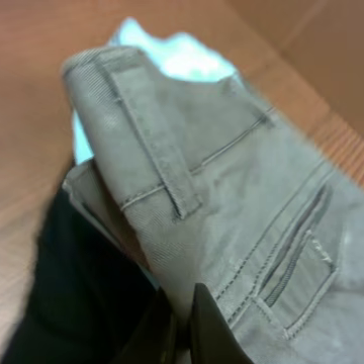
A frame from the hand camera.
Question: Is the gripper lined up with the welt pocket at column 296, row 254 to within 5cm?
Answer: No

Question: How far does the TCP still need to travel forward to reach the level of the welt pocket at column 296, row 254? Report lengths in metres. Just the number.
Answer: 0.103

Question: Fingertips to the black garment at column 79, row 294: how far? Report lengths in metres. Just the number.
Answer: 0.115

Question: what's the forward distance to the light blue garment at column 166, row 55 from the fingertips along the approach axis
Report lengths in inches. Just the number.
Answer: 9.7

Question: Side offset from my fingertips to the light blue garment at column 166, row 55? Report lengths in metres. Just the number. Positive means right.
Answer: -0.016

